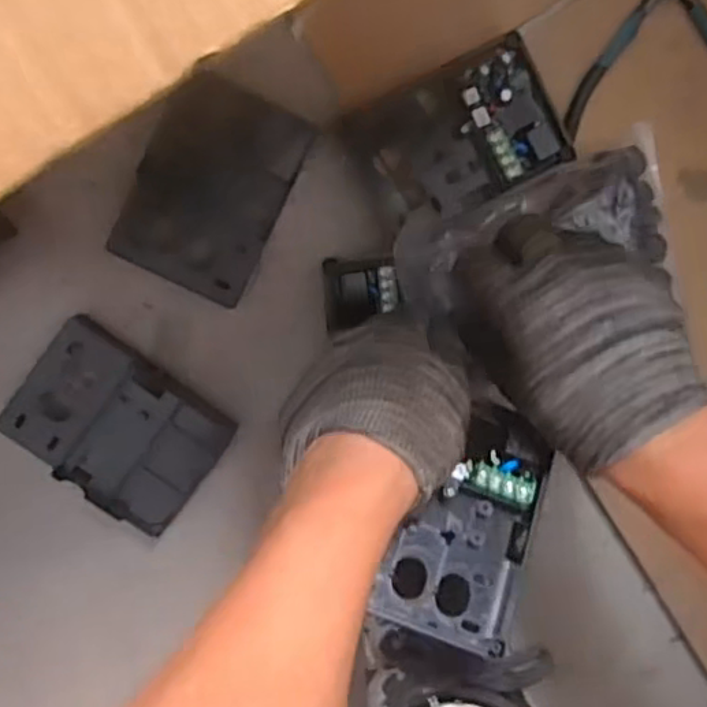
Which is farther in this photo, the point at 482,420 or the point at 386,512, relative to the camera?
the point at 482,420

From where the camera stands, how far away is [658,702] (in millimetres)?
584

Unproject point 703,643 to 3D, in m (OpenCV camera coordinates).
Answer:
(0.245, 0.203, 0.570)

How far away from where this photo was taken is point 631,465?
1.236 ft

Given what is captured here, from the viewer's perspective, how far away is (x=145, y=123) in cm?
46.3

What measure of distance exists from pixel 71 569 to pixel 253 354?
19.9 cm

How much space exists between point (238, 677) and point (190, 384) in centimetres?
27.7

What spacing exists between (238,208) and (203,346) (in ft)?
0.291

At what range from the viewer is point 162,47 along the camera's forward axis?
172mm

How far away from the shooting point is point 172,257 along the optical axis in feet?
1.604

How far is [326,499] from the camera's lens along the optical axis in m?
0.316

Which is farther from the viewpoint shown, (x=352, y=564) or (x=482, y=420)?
(x=482, y=420)

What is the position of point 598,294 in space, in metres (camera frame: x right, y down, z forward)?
(0.116, -0.028, 0.384)

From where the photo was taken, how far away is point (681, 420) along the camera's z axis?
372mm

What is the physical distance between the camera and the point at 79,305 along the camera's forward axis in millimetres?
506

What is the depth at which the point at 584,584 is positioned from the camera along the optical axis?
1.838ft

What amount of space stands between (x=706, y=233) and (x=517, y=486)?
0.777 ft

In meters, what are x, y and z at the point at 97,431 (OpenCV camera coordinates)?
(-0.159, 0.049, 0.502)

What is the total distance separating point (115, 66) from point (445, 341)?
286 millimetres

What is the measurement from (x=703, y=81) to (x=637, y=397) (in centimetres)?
25.0
